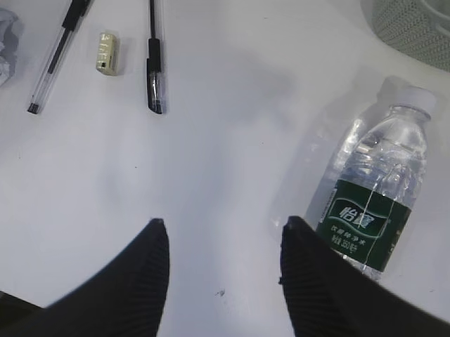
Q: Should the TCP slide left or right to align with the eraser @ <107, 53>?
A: Left
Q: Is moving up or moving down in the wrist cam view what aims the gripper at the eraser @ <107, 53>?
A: Up
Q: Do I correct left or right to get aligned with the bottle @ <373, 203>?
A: Right
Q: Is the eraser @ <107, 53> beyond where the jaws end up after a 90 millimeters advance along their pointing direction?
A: Yes
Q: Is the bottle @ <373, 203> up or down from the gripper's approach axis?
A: Down
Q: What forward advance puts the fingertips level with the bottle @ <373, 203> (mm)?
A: About 121 millimeters
